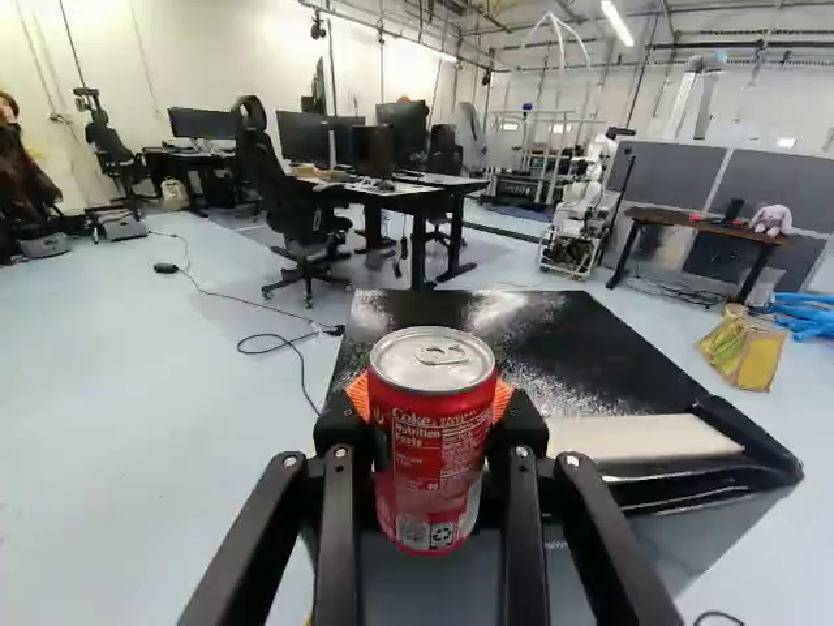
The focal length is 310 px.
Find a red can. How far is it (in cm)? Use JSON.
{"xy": [433, 451], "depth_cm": 12.9}
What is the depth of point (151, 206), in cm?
465.6
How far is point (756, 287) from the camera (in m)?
2.495
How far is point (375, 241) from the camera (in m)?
3.454
